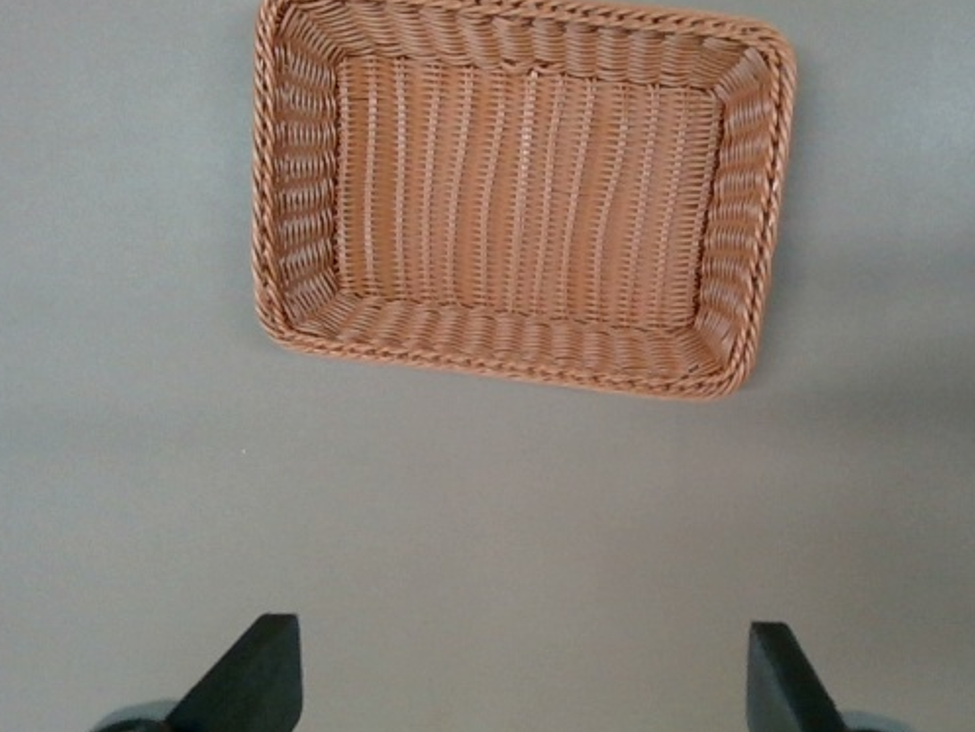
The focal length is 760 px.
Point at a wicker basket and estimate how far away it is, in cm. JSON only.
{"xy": [524, 16], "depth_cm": 47.6}
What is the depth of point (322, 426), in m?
0.602
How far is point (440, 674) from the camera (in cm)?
64.8
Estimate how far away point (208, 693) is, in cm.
12.0
